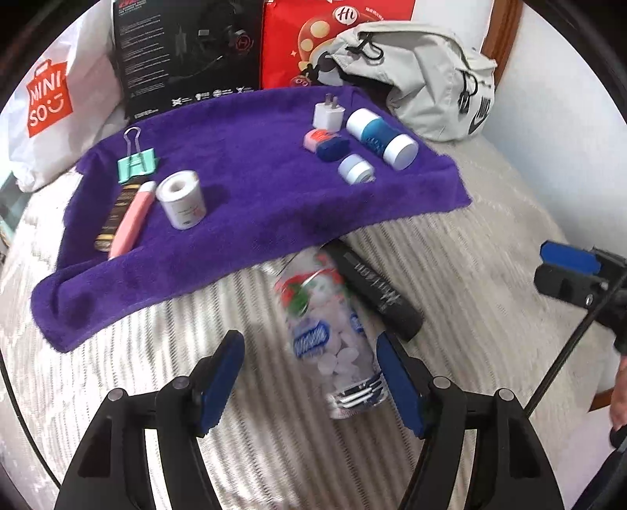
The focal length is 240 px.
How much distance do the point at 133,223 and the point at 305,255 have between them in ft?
0.435

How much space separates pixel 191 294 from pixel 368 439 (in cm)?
13.4

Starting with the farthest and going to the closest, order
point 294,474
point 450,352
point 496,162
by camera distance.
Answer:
point 496,162 → point 450,352 → point 294,474

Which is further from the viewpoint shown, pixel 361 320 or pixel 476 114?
pixel 476 114

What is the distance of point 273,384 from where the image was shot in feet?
0.381

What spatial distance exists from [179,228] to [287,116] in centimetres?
19.6

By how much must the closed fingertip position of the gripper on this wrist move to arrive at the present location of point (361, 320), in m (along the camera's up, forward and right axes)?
(0.006, 0.009, 0.031)

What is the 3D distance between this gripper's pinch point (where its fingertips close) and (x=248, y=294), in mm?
43

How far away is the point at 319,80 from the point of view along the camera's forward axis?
0.274 meters

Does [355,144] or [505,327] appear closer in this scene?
[505,327]

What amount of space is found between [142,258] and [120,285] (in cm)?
2.5

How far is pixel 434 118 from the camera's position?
0.797ft

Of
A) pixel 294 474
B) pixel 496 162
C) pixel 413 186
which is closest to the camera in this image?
pixel 294 474

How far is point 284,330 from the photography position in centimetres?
13.2

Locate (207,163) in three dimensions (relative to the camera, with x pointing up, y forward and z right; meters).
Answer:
(0.100, 0.191, -0.095)

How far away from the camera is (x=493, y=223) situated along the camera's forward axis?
20.5 centimetres

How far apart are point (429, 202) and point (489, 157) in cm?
29.2

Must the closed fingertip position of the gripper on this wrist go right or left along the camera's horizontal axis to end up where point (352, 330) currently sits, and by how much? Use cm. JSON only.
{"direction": "right", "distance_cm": 1.9}

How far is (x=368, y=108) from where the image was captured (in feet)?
0.778

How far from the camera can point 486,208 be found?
8.52 inches

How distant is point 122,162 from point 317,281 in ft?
0.737

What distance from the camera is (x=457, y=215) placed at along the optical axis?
198 mm

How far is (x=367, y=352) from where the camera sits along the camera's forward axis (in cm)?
10.2

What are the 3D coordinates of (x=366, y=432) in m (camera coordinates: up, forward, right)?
(-0.086, 0.105, 0.030)

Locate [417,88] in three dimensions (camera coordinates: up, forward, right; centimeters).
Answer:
(24.1, 22.2, 14.0)

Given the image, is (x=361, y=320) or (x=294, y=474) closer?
(x=294, y=474)

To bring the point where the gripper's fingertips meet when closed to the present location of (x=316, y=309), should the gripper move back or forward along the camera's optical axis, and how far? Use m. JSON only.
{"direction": "back", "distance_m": 0.025}
